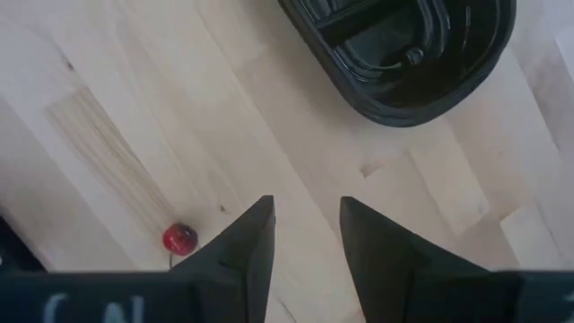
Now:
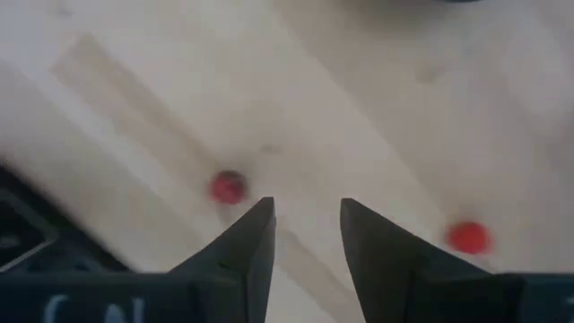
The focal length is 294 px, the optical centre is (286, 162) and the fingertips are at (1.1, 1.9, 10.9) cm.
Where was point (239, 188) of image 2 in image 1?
[189, 240]
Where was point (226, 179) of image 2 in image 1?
[179, 231]
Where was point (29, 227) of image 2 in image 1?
out of view
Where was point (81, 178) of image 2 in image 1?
[43, 207]
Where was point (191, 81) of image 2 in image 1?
[166, 141]
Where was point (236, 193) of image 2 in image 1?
[185, 244]
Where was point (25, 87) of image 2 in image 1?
[14, 120]
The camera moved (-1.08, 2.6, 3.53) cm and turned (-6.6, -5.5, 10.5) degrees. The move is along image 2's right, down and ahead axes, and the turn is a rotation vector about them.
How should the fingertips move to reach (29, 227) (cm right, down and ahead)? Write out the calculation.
Match in image 1: out of view, so can't triangulate
Depth by eye ≈ 17.8 cm
Right of the camera ≈ -15.8 cm
Down from the camera ≈ 4.0 cm
Offset = (right, down, depth) - fingertips = (-15.8, 4.0, 17.8) - (1.1, 1.9, 10.9) = (-16.9, 2.1, 6.9) cm
Between the fingers? no
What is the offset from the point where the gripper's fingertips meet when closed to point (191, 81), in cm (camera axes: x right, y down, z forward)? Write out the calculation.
Match in image 1: (166, 141)
Lens distortion: small
Without the rotation = (166, 141) rotated by (6.6, 5.5, -10.5) degrees = (192, 127)
Parallax in y = 127 - 81 = 46 px
Pixels from centre = 127 - 162 = -35 px
Depth = (focal length · move down - pixels from centre · move ahead) / parallax = (294 · 2.6 - (-35) · 3.53) / 46 = (764.4 - (-123.55)) / 46 = 887.95 / 46 = 19.3 cm
Right of the camera = (x - centre x) · depth / focal length = (191 - 286) · 19.3 / 294 = -6.2 cm
Down from the camera = (y - centre y) · depth / focal length = (81 - 162) · 19.3 / 294 = -5.3 cm
Offset = (right, down, depth) - fingertips = (-6.2, -5.3, 19.3) - (1.1, 1.9, 10.9) = (-7.3, -7.2, 8.4) cm
Between the fingers? no
